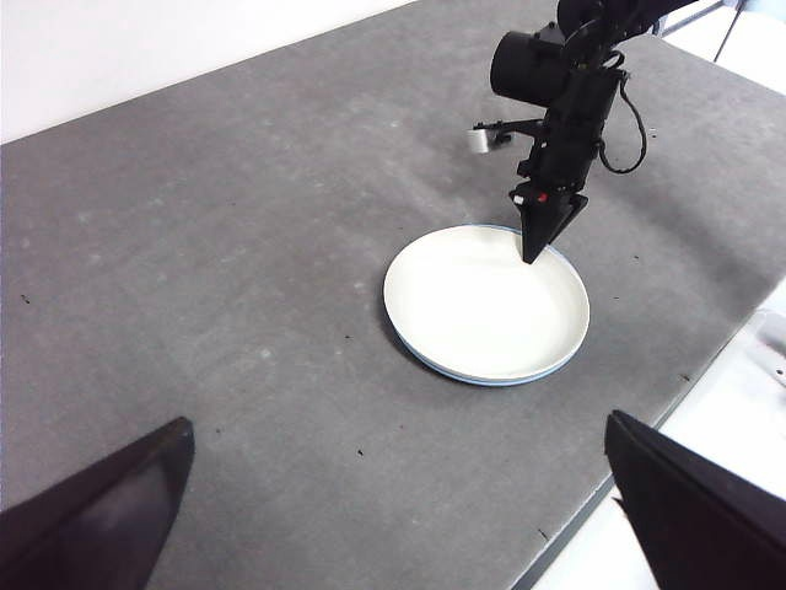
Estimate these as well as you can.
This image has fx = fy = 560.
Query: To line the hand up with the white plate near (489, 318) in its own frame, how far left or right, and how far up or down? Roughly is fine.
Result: Move the gripper 9 cm right and 15 cm down.
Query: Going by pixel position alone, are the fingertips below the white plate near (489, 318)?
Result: Yes.
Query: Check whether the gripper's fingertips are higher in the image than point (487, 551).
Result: Yes.
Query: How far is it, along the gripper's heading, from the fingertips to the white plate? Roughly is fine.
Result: 41 cm more.
